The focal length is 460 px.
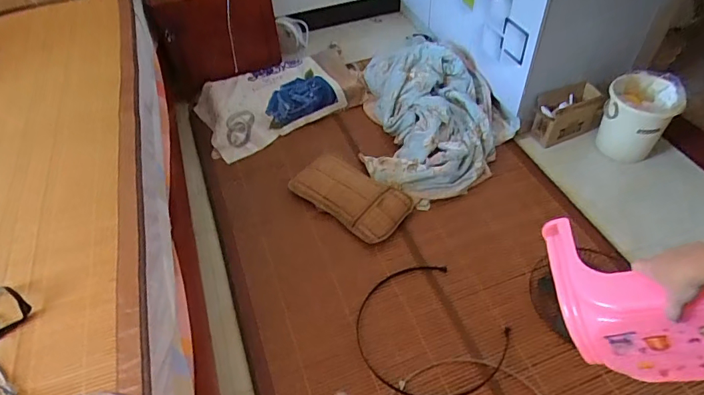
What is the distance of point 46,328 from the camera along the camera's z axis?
2.637ft

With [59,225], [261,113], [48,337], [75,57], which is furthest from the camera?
[261,113]

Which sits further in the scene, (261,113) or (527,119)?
(261,113)

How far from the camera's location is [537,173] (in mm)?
1690

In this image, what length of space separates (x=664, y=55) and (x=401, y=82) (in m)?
0.954

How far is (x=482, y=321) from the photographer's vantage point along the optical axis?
1.317 m

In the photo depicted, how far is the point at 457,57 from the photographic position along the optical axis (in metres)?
1.759

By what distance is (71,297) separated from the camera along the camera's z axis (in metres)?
0.856

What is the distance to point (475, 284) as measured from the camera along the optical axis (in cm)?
141.1

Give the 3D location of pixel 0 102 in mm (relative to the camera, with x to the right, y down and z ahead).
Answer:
(-1049, -284, 1382)

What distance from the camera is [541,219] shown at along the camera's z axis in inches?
62.72

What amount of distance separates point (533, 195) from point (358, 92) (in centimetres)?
82.7

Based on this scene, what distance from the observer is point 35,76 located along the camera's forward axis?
147.6 centimetres

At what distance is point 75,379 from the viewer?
0.738m

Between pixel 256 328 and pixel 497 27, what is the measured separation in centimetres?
119.8

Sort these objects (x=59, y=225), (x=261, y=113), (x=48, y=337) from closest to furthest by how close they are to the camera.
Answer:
(x=48, y=337) → (x=59, y=225) → (x=261, y=113)

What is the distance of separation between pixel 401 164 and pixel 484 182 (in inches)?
11.54

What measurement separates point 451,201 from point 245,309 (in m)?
0.775

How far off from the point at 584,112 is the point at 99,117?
5.062 ft

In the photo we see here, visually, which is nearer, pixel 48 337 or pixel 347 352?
pixel 48 337

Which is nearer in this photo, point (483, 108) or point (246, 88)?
point (483, 108)

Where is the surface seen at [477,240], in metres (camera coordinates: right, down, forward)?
(0.409, 0.141, 1.515)

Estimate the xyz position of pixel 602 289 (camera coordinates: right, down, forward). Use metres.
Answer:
(0.375, 0.138, 0.692)
